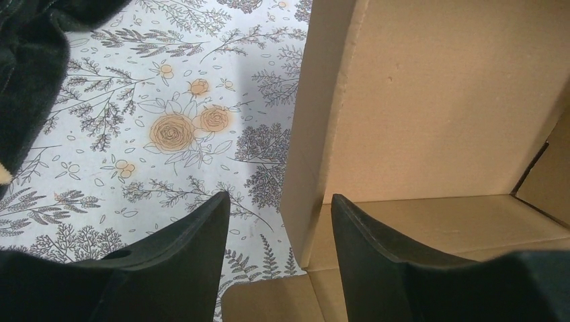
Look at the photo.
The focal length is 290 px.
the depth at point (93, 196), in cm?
I'd estimate 23.7 cm.
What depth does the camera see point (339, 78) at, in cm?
I'd estimate 11.6 cm.
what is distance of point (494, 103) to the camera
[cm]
Roughly 22.9 cm from the viewpoint.
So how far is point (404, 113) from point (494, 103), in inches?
Close to 3.2 in.
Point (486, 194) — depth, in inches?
About 11.1 in.
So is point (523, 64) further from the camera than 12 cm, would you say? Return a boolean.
true
